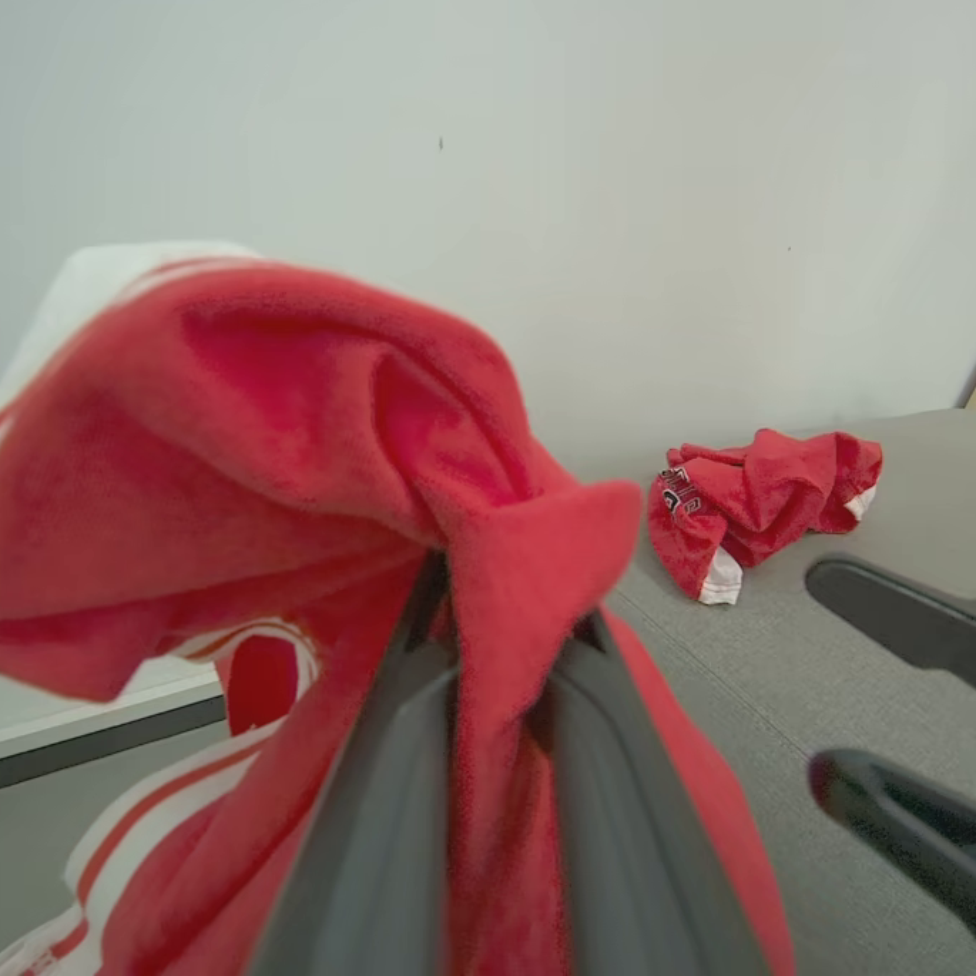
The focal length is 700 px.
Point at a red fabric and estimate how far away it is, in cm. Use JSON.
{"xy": [737, 500], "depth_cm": 52.4}
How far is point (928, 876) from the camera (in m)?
0.093
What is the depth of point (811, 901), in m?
0.410
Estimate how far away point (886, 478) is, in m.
0.732
